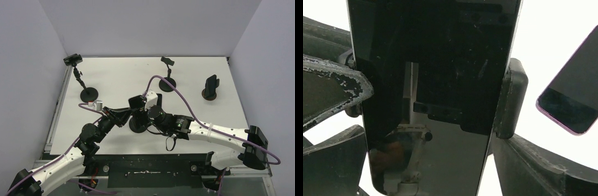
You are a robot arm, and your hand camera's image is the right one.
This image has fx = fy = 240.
[request] I need the distance between the fingertips and the phone at column 433, row 82.
[reply] 4.9 centimeters
